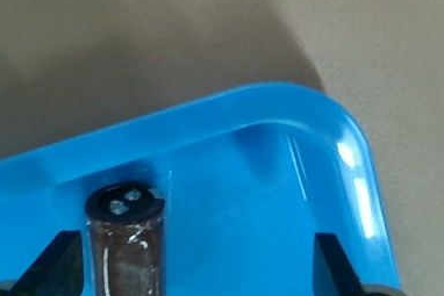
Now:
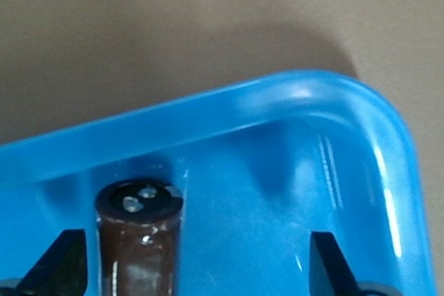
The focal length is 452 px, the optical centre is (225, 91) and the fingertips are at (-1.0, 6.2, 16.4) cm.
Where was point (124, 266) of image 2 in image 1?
[113, 264]
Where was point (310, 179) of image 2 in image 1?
[282, 176]
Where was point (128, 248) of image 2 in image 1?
[116, 247]
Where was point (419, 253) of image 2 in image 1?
[380, 240]
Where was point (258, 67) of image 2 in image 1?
[230, 79]
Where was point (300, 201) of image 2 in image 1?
[275, 196]
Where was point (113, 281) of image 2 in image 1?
[104, 277]
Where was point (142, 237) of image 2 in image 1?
[128, 236]
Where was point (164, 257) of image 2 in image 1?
[150, 253]
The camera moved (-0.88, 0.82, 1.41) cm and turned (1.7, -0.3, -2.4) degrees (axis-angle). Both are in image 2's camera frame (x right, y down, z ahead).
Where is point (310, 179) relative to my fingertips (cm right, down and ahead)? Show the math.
In image 1: (282, 176)
Lens distortion: small
With the camera's turn undone = (282, 176) rotated by (-1.7, 0.3, 2.4) degrees = (281, 192)
Disparity in x = 281 − 310 = -29 px
Pixels from centre = 281 − 225 = 56 px
Depth = (focal length × move right − pixels from centre × move ahead) / disparity = (452 × (-0.88) − 56 × 1.41) / (-29) = (-397.76 − 78.96) / (-29) = -476.72 / (-29) = 16.4 cm
Right of the camera = (x − centre x) × depth / focal length = (310 − 225) × 16.4 / 452 = 3.1 cm
Down from the camera = (y − centre y) × depth / focal length = (179 − 91) × 16.4 / 452 = 3.2 cm
From the fingertips = (right, down, depth) − fingertips = (3.1, 3.2, 16.4) − (-1.0, 6.2, 16.4) = (4.1, -3.0, 0.0) cm
Would closing now pinch that exact spot? no
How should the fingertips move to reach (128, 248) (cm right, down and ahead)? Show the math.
In image 1: (116, 247)
Lens distortion: small
With the camera's turn undone = (116, 247) rotated by (-1.7, 0.3, 2.4) degrees = (111, 257)
Disparity in x = 111 − 128 = -17 px
Pixels from centre = 111 − 225 = -114 px
Depth = (focal length × move right − pixels from centre × move ahead) / disparity = (452 × (-0.88) − (-114) × 1.41) / (-17) = (-397.76 − (-160.74)) / (-17) = -237.02 / (-17) = 13.9 cm
Right of the camera = (x − centre x) × depth / focal length = (128 − 225) × 13.9 / 452 = -3.0 cm
Down from the camera = (y − centre y) × depth / focal length = (248 − 91) × 13.9 / 452 = 4.8 cm
From the fingertips = (right, down, depth) − fingertips = (-3.0, 4.8, 13.9) − (-1.0, 6.2, 16.4) = (-2.0, -1.4, -2.5) cm
Would closing now pinch that exact spot? maybe
